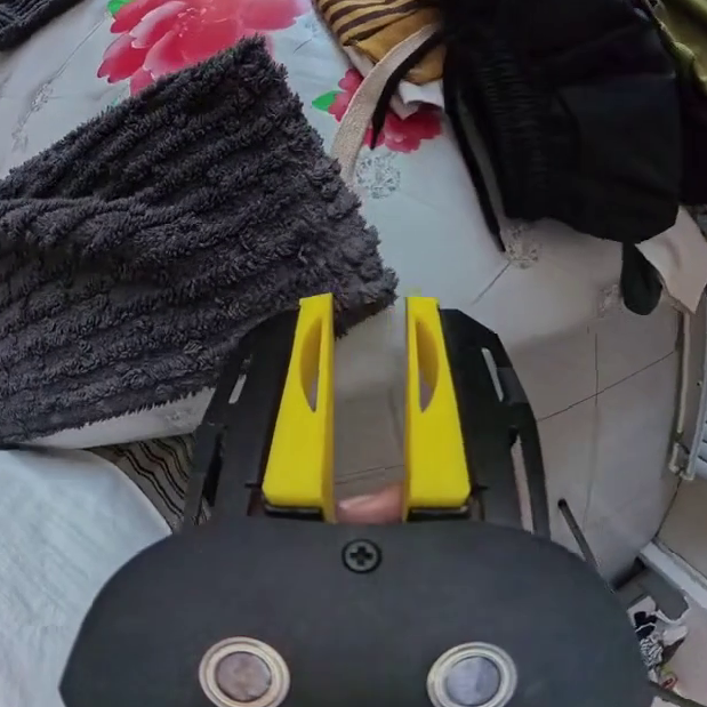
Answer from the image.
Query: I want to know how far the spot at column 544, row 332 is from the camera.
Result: 26.1 centimeters
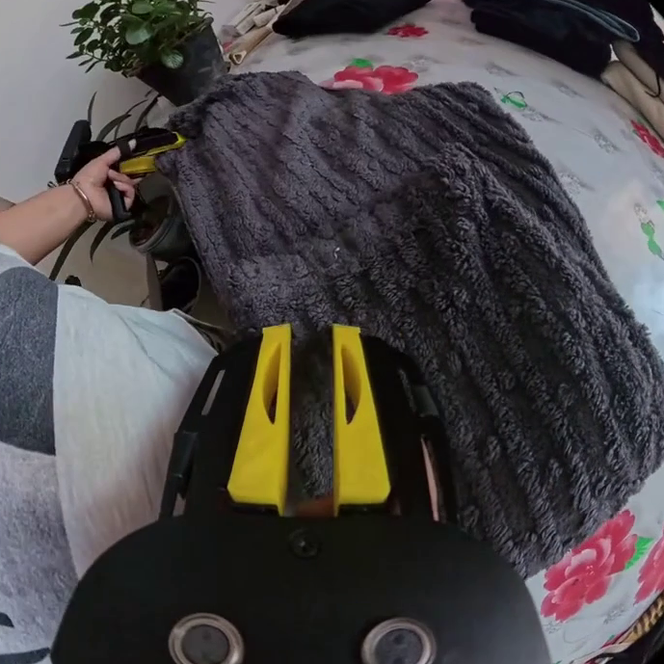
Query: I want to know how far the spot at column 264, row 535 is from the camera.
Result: 4.4 centimeters
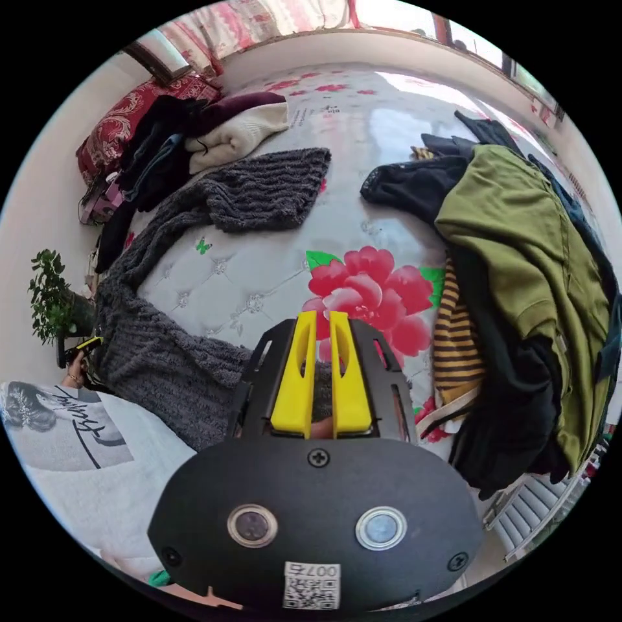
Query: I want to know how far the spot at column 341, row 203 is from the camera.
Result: 31.2 centimeters
